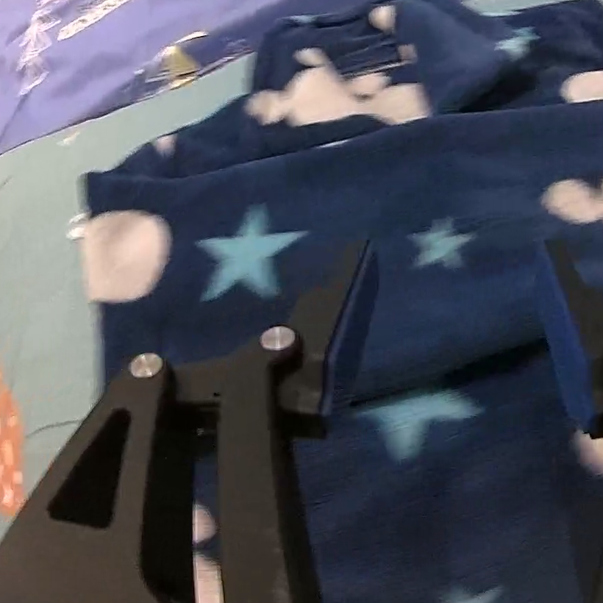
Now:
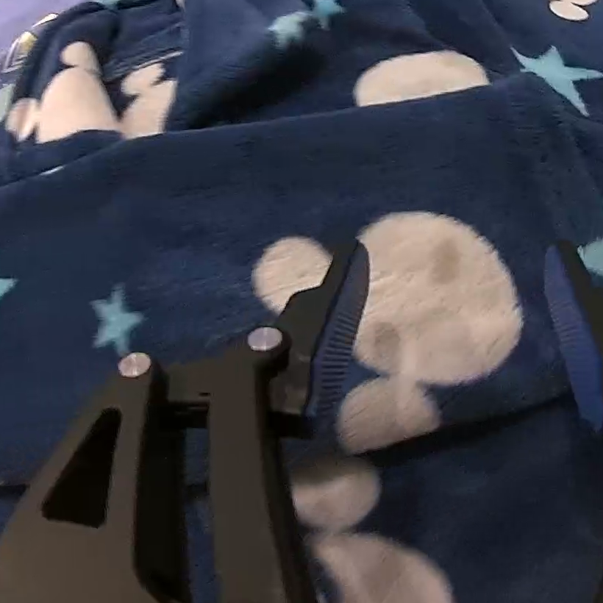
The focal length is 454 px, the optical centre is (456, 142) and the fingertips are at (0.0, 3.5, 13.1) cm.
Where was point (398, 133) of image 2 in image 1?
out of view
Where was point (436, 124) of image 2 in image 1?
out of view
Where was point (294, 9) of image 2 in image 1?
[513, 36]
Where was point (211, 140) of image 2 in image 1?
[490, 119]
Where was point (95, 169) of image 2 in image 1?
[387, 140]
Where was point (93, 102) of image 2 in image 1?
[347, 95]
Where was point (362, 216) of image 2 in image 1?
out of view
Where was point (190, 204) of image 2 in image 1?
[484, 162]
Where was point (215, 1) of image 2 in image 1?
[436, 25]
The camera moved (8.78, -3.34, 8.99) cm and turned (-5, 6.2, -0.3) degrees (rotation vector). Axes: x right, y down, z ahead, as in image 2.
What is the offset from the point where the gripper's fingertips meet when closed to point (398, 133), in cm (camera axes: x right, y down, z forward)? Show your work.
Match in image 1: out of view, so can't triangulate
Depth ~ 17.3 cm
Right of the camera = (x - centre x) * depth / focal length = (398 - 456) * 17.3 / 454 = -2.2 cm
Down from the camera = (y - centre y) * depth / focal length = (133 - 142) * 17.3 / 454 = -0.3 cm
Offset = (right, down, depth) - fingertips = (-2.2, -0.3, 17.3) - (0.0, 3.5, 13.1) = (-2.2, -3.8, 4.2) cm
Between the fingers? no
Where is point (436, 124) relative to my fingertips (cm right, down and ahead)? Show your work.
Match in image 1: out of view, so can't triangulate
Depth ~ 17.7 cm
Right of the camera = (x - centre x) * depth / focal length = (436 - 456) * 17.7 / 454 = -0.8 cm
Down from the camera = (y - centre y) * depth / focal length = (124 - 142) * 17.7 / 454 = -0.7 cm
Offset = (right, down, depth) - fingertips = (-0.8, -0.7, 17.7) - (0.0, 3.5, 13.1) = (-0.8, -4.2, 4.6) cm
Between the fingers? no
